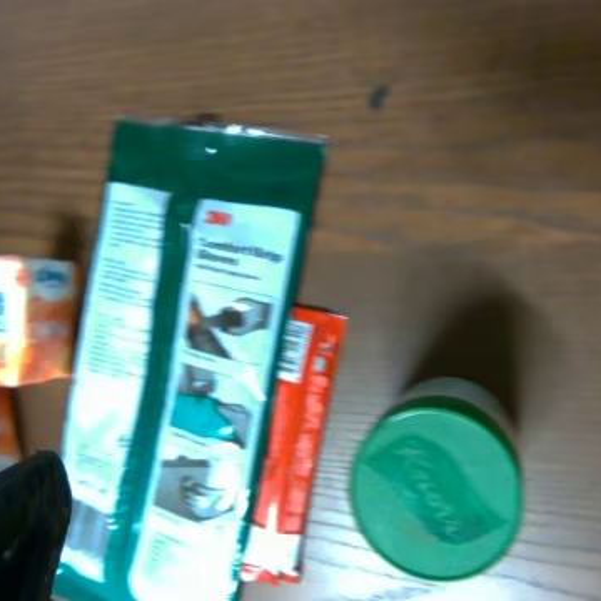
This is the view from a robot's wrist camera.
Tracing a straight line with your finger from the green pack seen at (211,189) toward the green lid seen at (436,499), do you move right or left?
A. right
B. left
A
Nudging the green pack seen at (211,189) sideways with fingers on its right side in the camera's view: toward the gripper or away from the gripper?
A. away from the gripper
B. toward the gripper
A
If only the left half of the picture were kept, would the green lid seen at (436,499) be cropped out?
A. yes
B. no
A
